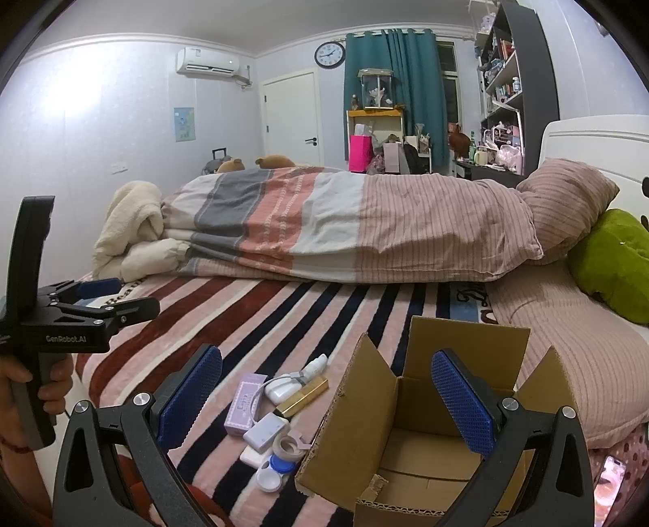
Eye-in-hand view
[request] is the camera less than 600 cm away from the spot at 299,143
Answer yes or no.
[reply] yes
[request] Would you say the open brown cardboard box @ 426,430 sits under 10 cm away from the camera? Answer yes or no.
[reply] no
[request] Depth check: which is nearer the camera, the spot at 132,350 or the spot at 451,462?
[reply] the spot at 451,462
[request] Tell me if the spot at 189,374 is farther away than the spot at 319,235. Answer yes or no.
[reply] no
